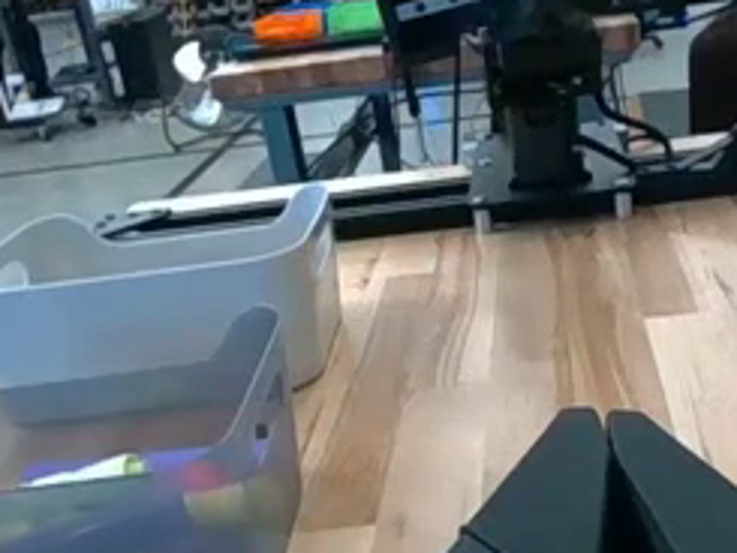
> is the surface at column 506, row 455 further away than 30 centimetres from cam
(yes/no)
yes
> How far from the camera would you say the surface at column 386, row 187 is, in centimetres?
82.0 centimetres
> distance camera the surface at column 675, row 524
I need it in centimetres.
7.5 centimetres
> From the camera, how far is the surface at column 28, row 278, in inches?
24.9 inches
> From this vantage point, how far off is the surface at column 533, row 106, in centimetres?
71.5 centimetres
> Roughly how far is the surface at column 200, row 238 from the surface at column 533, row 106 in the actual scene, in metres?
0.258 metres
